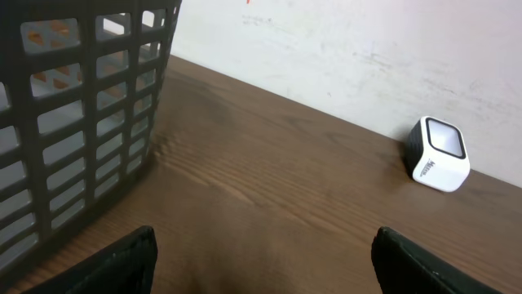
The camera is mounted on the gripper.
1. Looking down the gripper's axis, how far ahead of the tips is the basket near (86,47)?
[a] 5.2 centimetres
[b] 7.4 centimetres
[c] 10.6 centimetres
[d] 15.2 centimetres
b
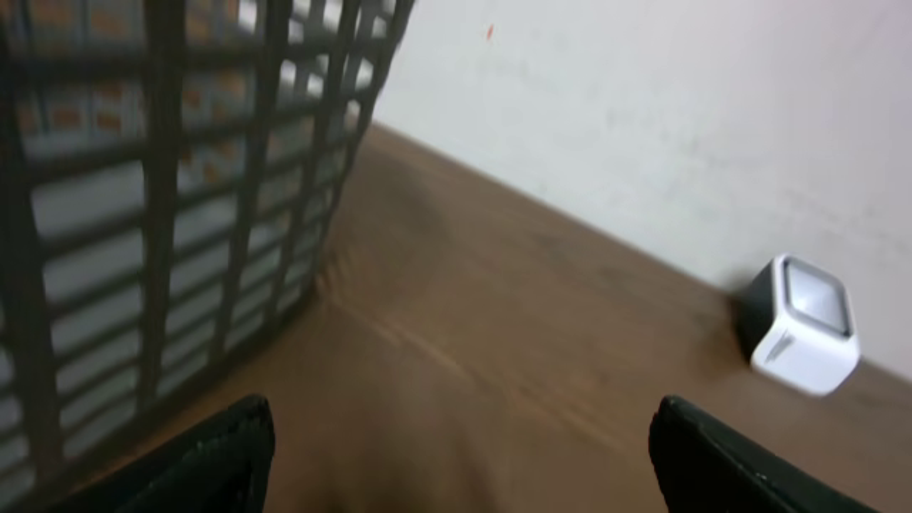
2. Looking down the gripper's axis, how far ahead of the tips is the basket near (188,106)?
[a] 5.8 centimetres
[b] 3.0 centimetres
a
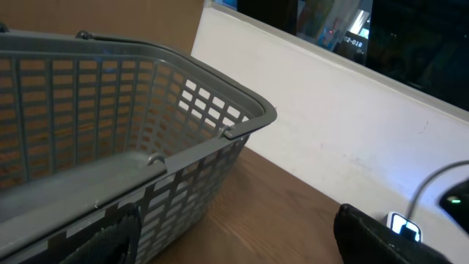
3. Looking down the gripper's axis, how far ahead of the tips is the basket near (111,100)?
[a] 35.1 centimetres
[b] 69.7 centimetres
a
